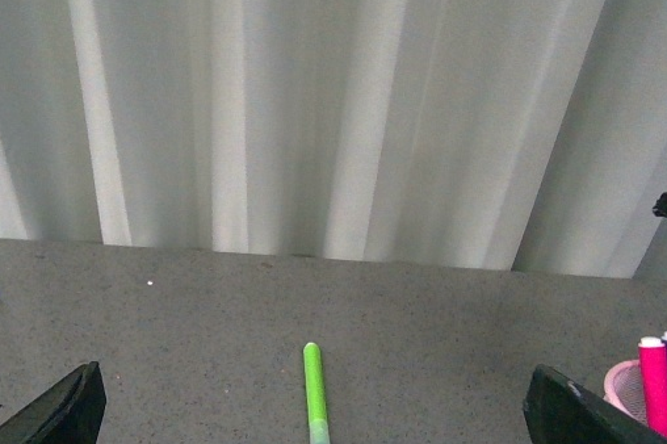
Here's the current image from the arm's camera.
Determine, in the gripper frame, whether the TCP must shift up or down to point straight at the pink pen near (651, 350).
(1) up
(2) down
(2) down

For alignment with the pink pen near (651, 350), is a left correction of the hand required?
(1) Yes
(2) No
(2) No

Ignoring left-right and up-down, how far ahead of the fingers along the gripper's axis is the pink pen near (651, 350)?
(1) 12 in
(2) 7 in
(2) 7 in

